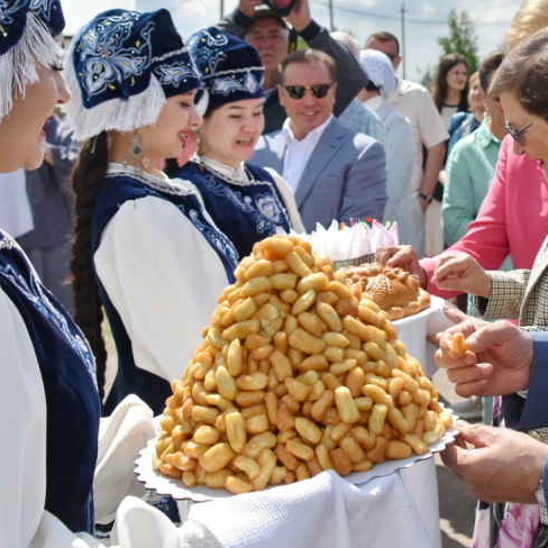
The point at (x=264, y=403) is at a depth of 39.9 inches.
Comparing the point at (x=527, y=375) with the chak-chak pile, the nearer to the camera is the chak-chak pile.
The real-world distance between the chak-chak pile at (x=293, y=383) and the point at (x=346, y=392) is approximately 2.1 inches.
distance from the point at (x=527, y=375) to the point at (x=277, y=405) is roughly 12.8 inches
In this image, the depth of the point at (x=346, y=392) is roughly 39.6 inches.
